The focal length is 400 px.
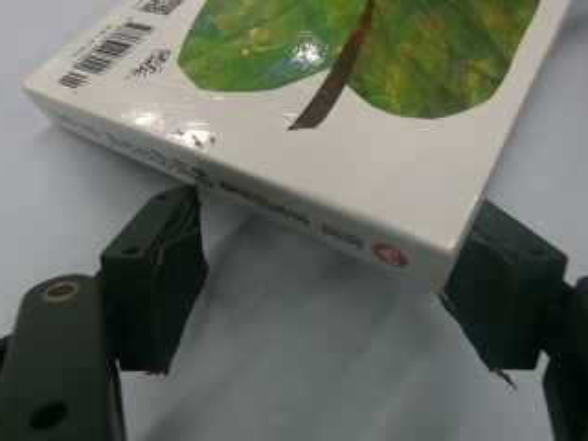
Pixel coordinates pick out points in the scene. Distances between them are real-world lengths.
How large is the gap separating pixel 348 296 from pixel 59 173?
98mm

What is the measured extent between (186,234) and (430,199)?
5.0cm

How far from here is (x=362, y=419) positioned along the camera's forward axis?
10.2cm

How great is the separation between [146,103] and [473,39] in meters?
0.077

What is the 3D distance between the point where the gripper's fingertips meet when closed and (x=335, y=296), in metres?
0.015

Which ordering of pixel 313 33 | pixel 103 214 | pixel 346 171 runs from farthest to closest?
pixel 103 214 → pixel 313 33 → pixel 346 171

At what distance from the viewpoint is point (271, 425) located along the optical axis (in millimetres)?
101

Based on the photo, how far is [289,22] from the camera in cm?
10.1

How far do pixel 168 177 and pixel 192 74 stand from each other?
0.033m

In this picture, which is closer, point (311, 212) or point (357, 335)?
point (311, 212)

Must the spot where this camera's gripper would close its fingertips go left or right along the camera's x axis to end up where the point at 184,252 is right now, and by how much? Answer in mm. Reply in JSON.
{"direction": "left", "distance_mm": 32}

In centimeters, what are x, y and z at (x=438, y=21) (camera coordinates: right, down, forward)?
(3.3, -4.6, 9.2)

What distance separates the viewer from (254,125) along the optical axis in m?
0.086

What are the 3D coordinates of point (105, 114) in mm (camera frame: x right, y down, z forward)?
(-46, -26, 96)

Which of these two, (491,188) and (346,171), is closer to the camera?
(346,171)

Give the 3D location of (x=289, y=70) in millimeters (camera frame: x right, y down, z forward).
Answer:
(-1, -35, 93)

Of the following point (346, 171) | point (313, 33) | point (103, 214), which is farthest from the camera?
point (103, 214)

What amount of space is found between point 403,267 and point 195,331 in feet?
0.202

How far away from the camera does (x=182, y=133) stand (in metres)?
0.088

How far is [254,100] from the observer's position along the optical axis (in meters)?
0.090

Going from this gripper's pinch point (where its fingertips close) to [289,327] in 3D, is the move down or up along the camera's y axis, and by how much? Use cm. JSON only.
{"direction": "down", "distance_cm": 2.2}

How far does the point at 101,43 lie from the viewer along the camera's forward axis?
0.377 feet

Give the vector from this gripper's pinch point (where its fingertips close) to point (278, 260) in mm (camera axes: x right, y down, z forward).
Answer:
(-13, 4, 4)

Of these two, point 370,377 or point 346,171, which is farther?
point 370,377

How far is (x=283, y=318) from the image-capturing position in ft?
0.365

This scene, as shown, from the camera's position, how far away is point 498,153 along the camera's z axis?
0.075 metres

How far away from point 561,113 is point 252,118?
0.121 metres
